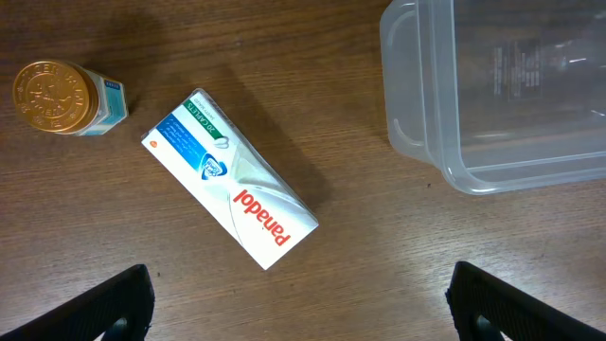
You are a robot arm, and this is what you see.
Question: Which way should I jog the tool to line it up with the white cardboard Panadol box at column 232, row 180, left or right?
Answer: Left.

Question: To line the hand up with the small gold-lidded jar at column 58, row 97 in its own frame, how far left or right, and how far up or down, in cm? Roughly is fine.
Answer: 13cm left, then 4cm up.

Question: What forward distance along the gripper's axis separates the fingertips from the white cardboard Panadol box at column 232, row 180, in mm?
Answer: 108mm.

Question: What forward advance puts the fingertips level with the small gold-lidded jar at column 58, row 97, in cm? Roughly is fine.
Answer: 9cm.

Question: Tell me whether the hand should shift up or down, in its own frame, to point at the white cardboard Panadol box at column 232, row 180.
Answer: Down.

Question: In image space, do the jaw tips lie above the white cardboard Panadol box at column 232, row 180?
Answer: No.

